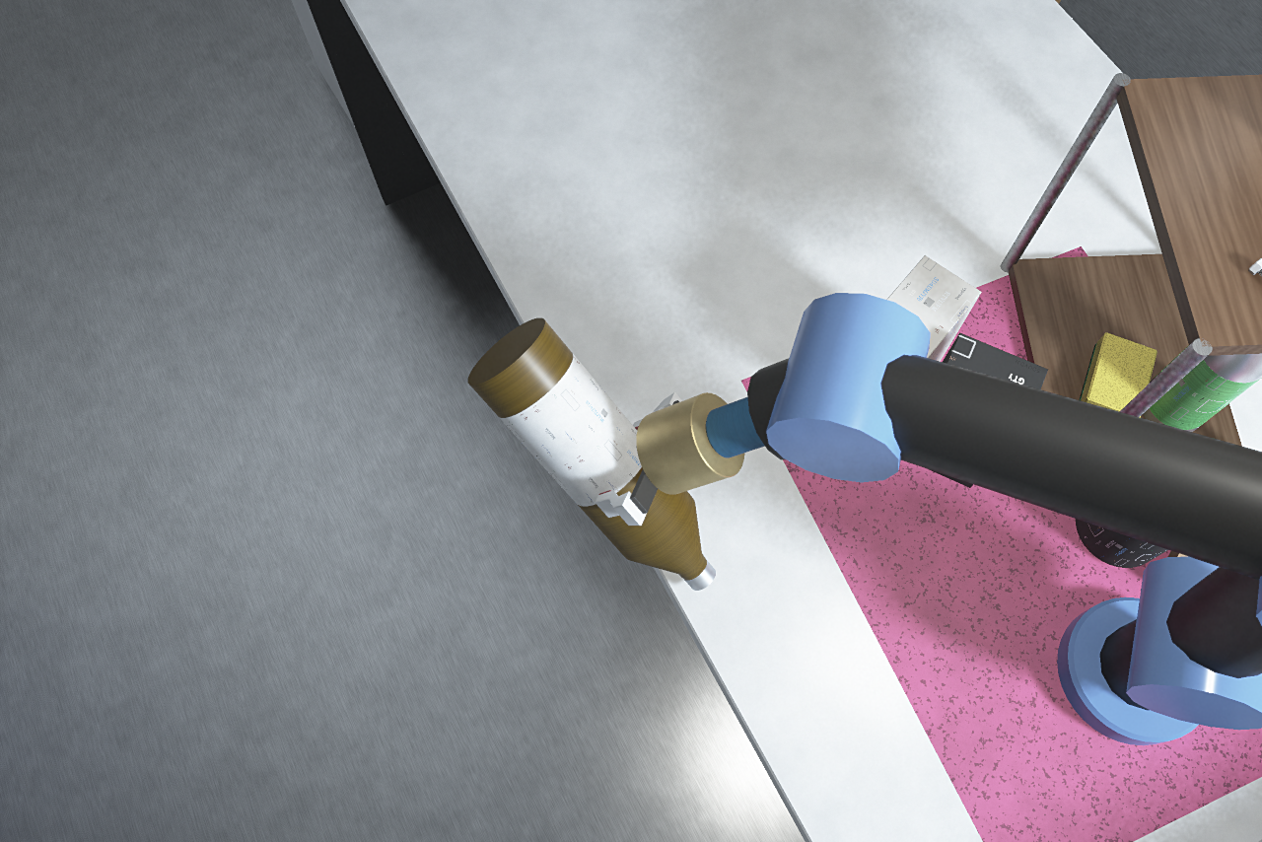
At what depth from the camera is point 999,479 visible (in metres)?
0.720

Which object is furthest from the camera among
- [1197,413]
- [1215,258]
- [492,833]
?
[492,833]

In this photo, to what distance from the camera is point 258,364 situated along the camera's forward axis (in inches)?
84.33

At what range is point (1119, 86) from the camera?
900mm

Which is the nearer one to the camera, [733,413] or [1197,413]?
[733,413]

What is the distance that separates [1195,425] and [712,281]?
53.4 centimetres

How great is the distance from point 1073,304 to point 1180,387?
0.169 metres

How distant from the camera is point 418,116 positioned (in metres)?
1.277

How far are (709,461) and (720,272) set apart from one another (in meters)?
0.387

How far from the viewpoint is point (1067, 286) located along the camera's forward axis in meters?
1.154

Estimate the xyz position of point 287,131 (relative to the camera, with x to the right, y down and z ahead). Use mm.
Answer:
(-807, -679, 2388)

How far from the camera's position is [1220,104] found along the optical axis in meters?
0.891

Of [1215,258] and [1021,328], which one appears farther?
[1021,328]

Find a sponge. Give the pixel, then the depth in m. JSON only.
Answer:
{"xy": [1117, 372], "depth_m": 1.078}

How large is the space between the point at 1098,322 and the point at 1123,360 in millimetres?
69

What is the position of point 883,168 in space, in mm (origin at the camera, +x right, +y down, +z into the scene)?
(309, -309, 1242)

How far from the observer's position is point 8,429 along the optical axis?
2085 millimetres

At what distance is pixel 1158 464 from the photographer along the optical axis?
659 mm
